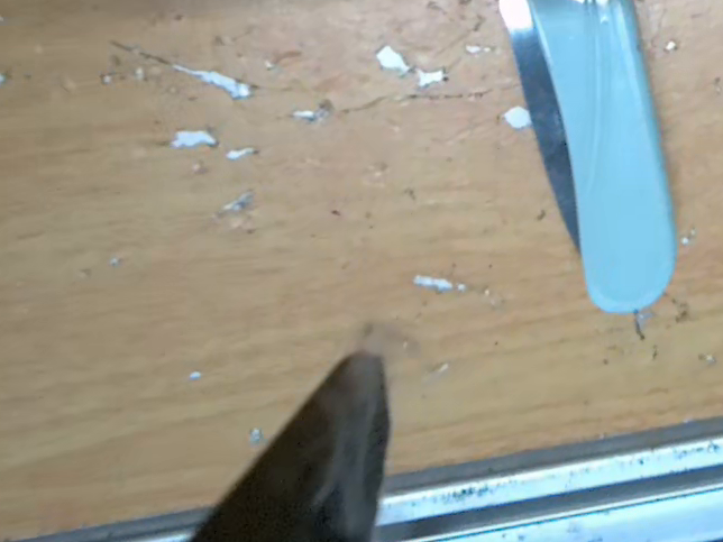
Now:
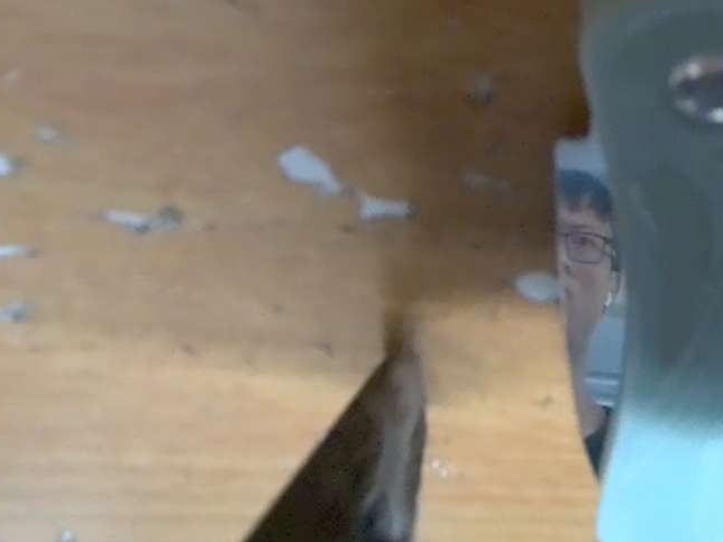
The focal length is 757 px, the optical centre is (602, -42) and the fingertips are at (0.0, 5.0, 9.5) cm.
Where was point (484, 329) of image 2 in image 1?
[494, 159]
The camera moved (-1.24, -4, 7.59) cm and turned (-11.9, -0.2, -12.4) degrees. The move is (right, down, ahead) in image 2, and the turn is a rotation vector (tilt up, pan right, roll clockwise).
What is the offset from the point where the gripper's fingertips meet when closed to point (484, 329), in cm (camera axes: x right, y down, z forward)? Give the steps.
Match in image 1: (494, 159)
Lens distortion: small
With the camera's turn undone = (494, 159) rotated by (11.9, 0.2, 12.4) degrees = (477, -28)
Disparity in y = -28 - 329 = -357 px
Pixels from centre = -28 - (-42) = 14 px
Depth = (focal length * move down - pixels from centre * move ahead) / disparity = (757 * (-4) - 14 * 7.59) / (-357) = (-3028 - 106.26) / (-357) = -3134.26 / (-357) = 8.8 cm
Right of the camera ≈ -1.4 cm
Down from the camera ≈ 4.0 cm
Offset = (right, down, depth) - fingertips = (-1.4, 4.0, 8.8) - (0.0, 5.0, 9.5) = (-1.4, -1.0, -0.7) cm
If I closed now, would that point be between the fingertips? maybe
